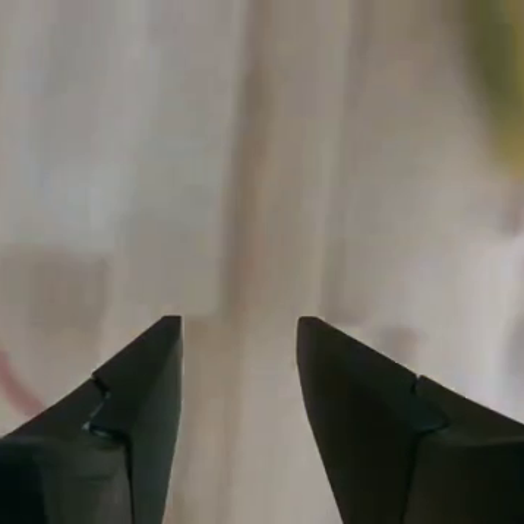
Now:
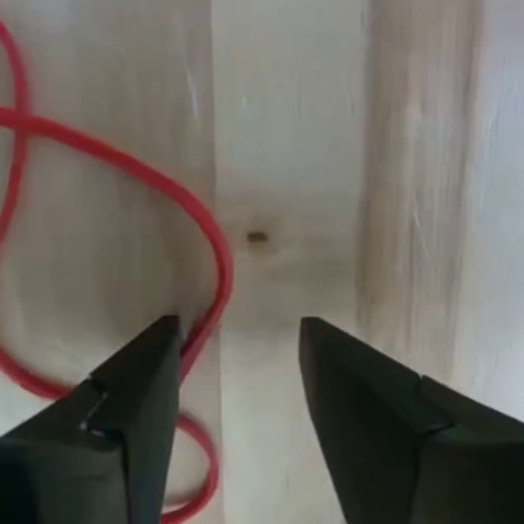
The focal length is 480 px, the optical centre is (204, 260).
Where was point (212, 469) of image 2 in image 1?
out of view
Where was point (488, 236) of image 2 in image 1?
[239, 505]
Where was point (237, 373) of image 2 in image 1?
out of view
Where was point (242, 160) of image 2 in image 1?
hidden
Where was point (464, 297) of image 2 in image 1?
out of view
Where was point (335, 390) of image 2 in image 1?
on the gripper
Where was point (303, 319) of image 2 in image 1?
on the gripper
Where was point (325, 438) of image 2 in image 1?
on the gripper
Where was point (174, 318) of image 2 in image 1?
on the gripper
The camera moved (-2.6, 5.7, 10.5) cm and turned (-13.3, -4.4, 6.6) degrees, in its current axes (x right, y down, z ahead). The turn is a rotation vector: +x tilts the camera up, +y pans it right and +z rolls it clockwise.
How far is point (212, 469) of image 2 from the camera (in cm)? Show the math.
Match in image 1: out of view, so can't triangulate
Depth ~ 12.2 cm
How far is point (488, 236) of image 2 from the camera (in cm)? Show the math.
Match in image 1: (239, 505)
Lens distortion: small
With the camera's turn undone = (239, 505) rotated by (13.3, 4.4, -6.6) degrees = (292, 372)
Parallax in x = 292 - 488 = -196 px
Pixels from centre = 292 - 204 = 88 px
Depth = (focal length * move right - pixels from centre * move ahead) / parallax = (480 * (-2.6) - 88 * 10.5) / (-196) = (-1248 - 924) / (-196) = -2172 / (-196) = 11.1 cm
